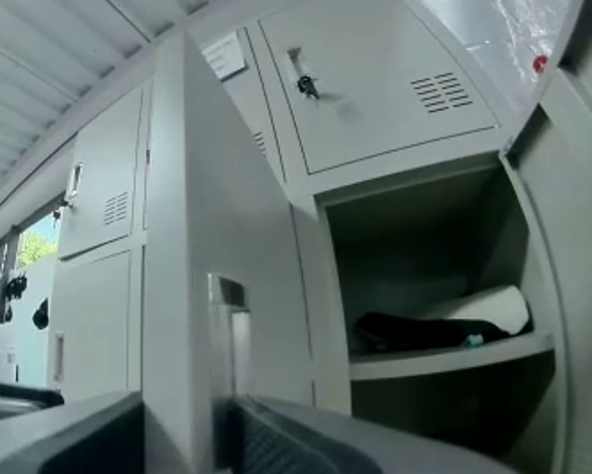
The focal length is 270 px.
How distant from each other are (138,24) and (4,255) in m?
3.03

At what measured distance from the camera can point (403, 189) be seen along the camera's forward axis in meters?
0.37

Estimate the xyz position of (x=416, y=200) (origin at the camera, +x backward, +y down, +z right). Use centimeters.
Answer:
(-42.2, -5.5, 18.1)

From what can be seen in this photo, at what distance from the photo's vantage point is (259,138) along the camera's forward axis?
1.357ft

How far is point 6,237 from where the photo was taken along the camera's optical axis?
2.03 m

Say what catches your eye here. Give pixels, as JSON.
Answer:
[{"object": "handle", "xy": [225, 337]}]

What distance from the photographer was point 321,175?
14.39 inches

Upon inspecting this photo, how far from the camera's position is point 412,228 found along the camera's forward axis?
1.876ft

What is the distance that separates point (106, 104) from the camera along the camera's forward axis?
1377 mm

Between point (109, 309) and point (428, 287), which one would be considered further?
point (428, 287)

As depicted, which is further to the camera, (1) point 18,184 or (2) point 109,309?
(1) point 18,184

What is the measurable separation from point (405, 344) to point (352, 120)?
37.1 centimetres

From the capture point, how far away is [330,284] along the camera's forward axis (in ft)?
1.04

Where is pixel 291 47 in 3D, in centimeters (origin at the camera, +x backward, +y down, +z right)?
(-46.1, -34.4, 1.4)

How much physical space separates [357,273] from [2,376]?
1877 millimetres

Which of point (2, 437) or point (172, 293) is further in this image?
point (172, 293)

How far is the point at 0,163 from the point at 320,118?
2964mm

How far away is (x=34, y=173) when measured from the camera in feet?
5.12
